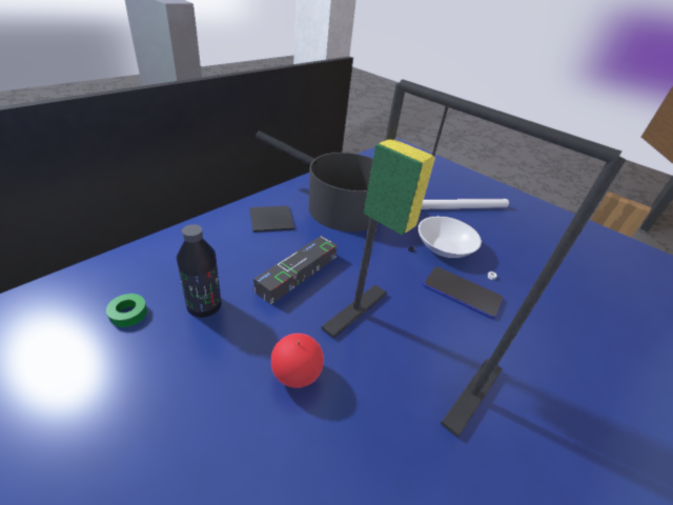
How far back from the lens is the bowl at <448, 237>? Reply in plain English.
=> 0.951 metres or so.
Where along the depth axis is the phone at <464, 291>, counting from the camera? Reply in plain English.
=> It's about 0.796 metres away.
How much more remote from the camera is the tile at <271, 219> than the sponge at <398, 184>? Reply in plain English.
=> Estimated 0.431 metres.
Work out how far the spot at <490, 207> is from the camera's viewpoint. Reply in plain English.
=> Roughly 1.086 metres.
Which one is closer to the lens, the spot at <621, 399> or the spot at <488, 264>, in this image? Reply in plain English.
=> The spot at <621, 399> is nearer.
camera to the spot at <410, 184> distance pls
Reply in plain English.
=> It's 0.484 metres away.
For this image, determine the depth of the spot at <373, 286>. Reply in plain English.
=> The depth is 0.775 metres.
